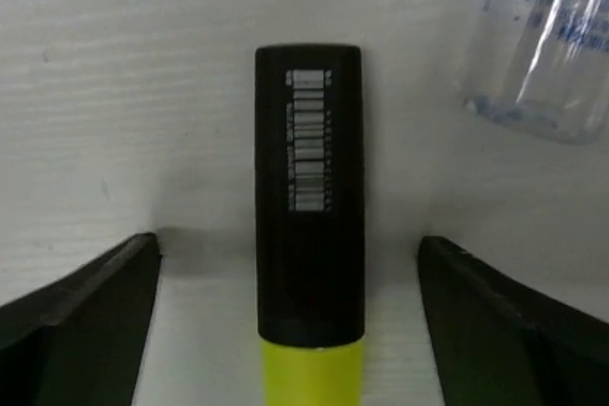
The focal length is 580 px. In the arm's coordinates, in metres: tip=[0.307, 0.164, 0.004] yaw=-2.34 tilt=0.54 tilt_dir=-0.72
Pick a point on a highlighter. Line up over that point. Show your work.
Highlighter: pixel (309, 85)
Spot straight below the gripper: (286, 248)
Gap right in the image ≈ 0.006 m
Gap up in the image ≈ 0.043 m
Image right, in the arm's axes = (cos(yaw), sin(yaw)) = (cos(-2.34), sin(-2.34)) = (-0.696, -0.718)
Image up, in the arm's axes = (-sin(yaw), cos(yaw)) = (0.718, -0.696)
Move = gap right * image right + gap up * image up = 0.006 * (-0.696, -0.718) + 0.043 * (0.718, -0.696) = (0.027, -0.034) m
Goal = tip + move = (0.307, 0.164) + (0.027, -0.034) = (0.334, 0.130) m
Length of the move = sqrt(0.027^2 + (-0.034)^2) = 0.043 m
Lined up before the move (within 0.02 m)? 0.043 >= 0.02, so no
